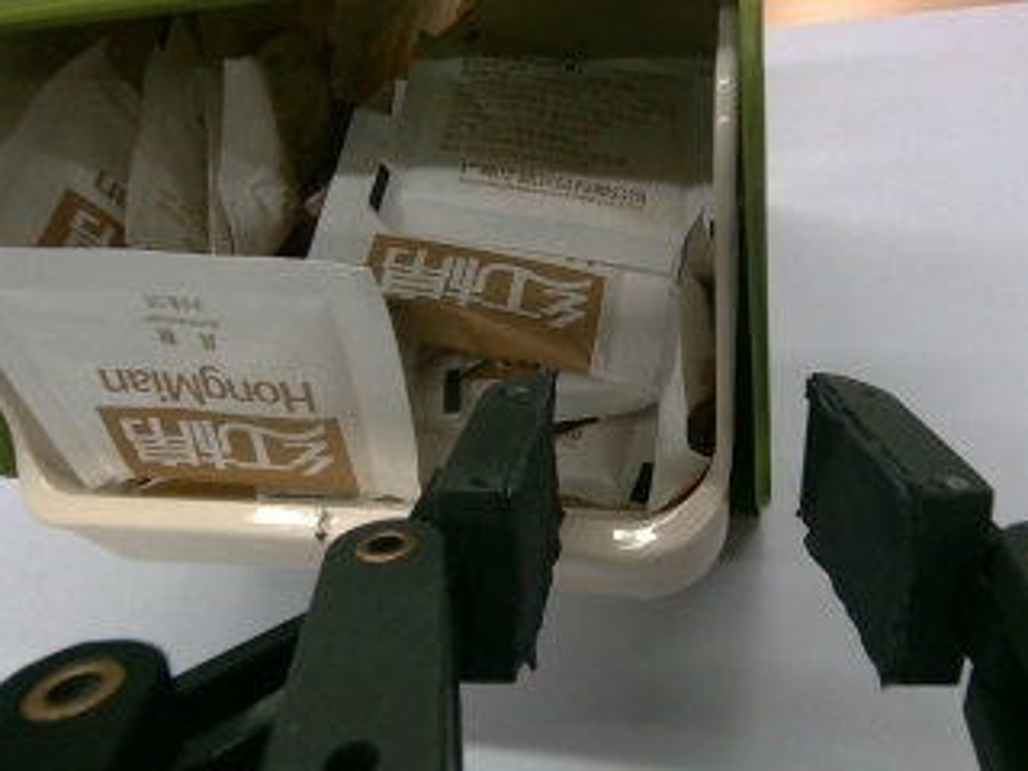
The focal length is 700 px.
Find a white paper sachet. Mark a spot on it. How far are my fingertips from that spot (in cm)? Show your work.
Where the fingertips would meet: at (679, 438), depth ≈ 11.2 cm
White paper sachet: at (203, 371), depth ≈ 10.9 cm
Forward = object depth - fingertip depth = 10.9 - 11.2 = -0.3 cm
Right of the fingertips ≈ -7.5 cm
Down from the fingertips ≈ -1.1 cm
Distance = √(forward² + right² + down²) = √((-0.3)² + (-7.5)² + (-1.1)²) = 7.6 cm
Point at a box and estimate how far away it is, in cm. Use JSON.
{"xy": [637, 554], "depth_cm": 8.3}
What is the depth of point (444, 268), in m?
0.12
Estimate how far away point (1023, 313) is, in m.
0.19
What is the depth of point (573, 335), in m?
0.12
